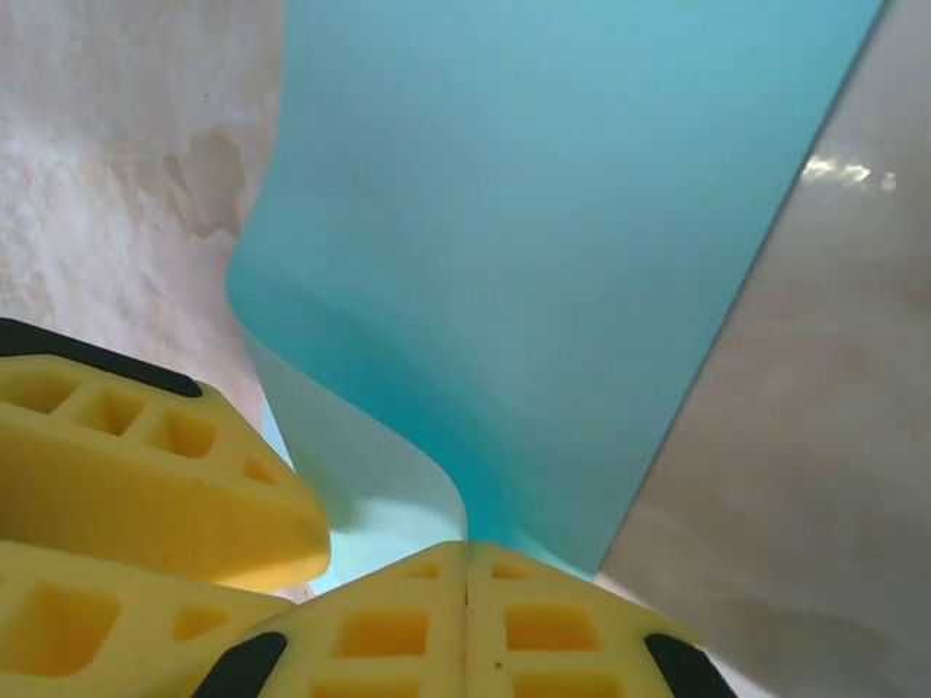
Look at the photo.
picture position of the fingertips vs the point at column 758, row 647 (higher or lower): higher
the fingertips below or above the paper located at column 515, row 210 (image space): below
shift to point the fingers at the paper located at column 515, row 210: 0.007m right / 0.055m up
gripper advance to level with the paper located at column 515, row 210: 0.018m
